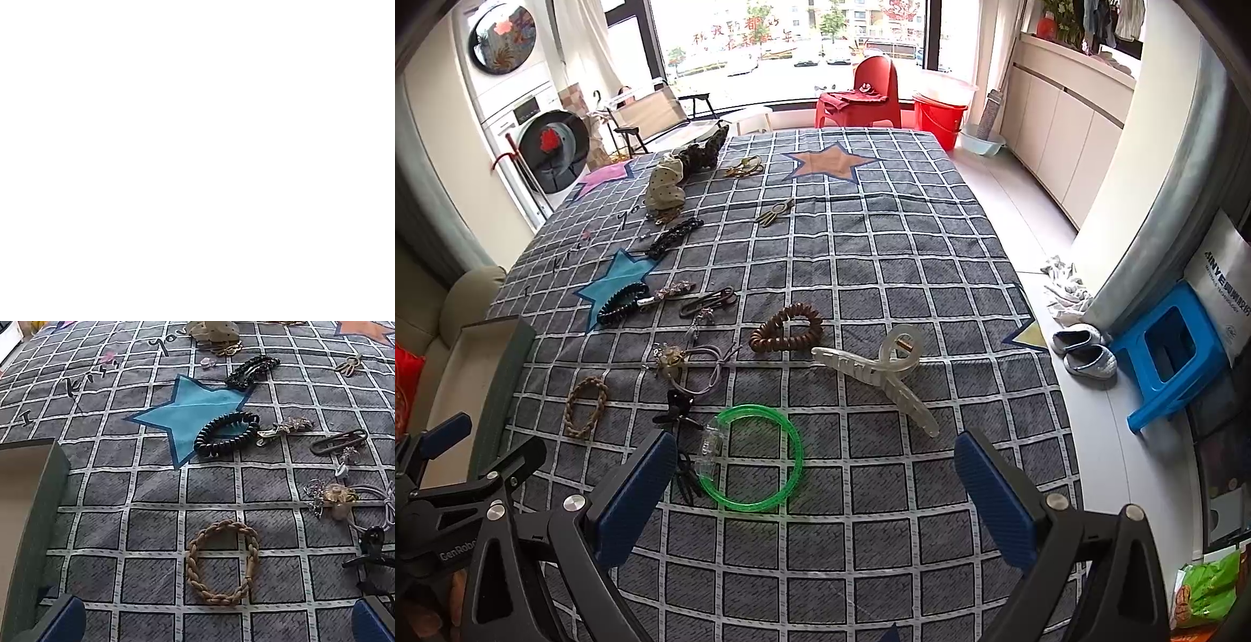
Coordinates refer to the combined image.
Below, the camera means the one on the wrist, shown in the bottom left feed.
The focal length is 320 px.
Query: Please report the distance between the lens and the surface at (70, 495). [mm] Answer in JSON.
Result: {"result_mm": 254}
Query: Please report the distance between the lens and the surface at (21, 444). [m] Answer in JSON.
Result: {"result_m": 0.25}
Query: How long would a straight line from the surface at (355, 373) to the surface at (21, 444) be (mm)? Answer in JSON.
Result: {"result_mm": 366}
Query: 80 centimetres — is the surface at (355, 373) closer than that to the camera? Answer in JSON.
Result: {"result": true}
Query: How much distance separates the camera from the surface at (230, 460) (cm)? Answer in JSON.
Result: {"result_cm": 26}
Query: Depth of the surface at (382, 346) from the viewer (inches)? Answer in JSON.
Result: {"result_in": 15}
